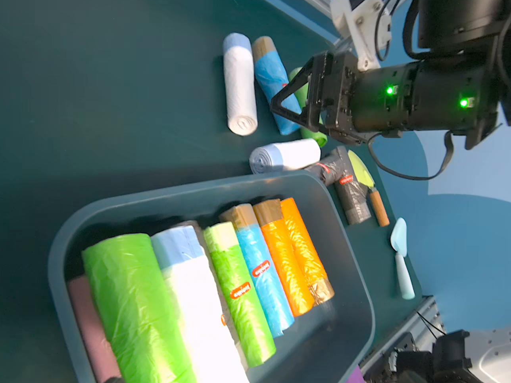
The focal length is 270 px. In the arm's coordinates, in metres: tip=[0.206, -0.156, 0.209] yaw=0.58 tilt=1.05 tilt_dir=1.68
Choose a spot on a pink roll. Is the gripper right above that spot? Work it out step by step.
Pink roll: pixel (103, 361)
Spot straight below the gripper: (152, 368)
Offset right in the picture ≈ -0.022 m
Offset up in the picture ≈ 0.004 m
Picture right, in the arm's axes = (cos(yaw), sin(yaw)) = (cos(0.58), sin(0.58)) = (0.836, 0.548)
Picture up, in the arm's axes = (-sin(yaw), cos(yaw)) = (-0.548, 0.836)
Move = offset right · picture right + offset up · picture up = -0.022 · (0.836, 0.548) + 0.004 · (-0.548, 0.836) = (-0.021, -0.009) m
Goal = tip + move = (0.206, -0.156) + (-0.021, -0.009) = (0.185, -0.165) m
Length of the move = √((-0.021)² + (-0.009)²) = 0.023 m
Lined up (within 0.02 m)? 0.023 ≥ 0.02, so no
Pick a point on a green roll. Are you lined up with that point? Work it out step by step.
Green roll: pixel (235, 280)
Spot straight below the gripper: (152, 368)
Offset right in the picture ≈ 0.088 m
Offset up in the picture ≈ 0.074 m
Picture right, in the arm's axes = (cos(yaw), sin(yaw)) = (cos(0.58), sin(0.58)) = (0.836, 0.548)
Picture up, in the arm's axes = (-sin(yaw), cos(yaw)) = (-0.548, 0.836)
Move = offset right · picture right + offset up · picture up = 0.088 · (0.836, 0.548) + 0.074 · (-0.548, 0.836) = (0.033, 0.110) m
Goal = tip + move = (0.206, -0.156) + (0.033, 0.110) = (0.239, -0.046) m
Length of the move = √(0.033² + 0.110²) = 0.115 m
Lined up (within 0.02 m)? 0.115 ≥ 0.02, so no
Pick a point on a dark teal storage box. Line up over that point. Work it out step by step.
Dark teal storage box: pixel (325, 343)
Spot straight below the gripper: (152, 368)
Offset right in the picture ≈ 0.266 m
Offset up in the picture ≈ 0.021 m
Picture right, in the arm's axes = (cos(yaw), sin(yaw)) = (cos(0.58), sin(0.58)) = (0.836, 0.548)
Picture up, in the arm's axes = (-sin(yaw), cos(yaw)) = (-0.548, 0.836)
Move = offset right · picture right + offset up · picture up = 0.266 · (0.836, 0.548) + 0.021 · (-0.548, 0.836) = (0.211, 0.163) m
Goal = tip + move = (0.206, -0.156) + (0.211, 0.163) = (0.417, 0.007) m
Length of the move = √(0.211² + 0.163²) = 0.267 m
Lined up to begin with (within 0.02 m)? 0.267 ≥ 0.02, so no
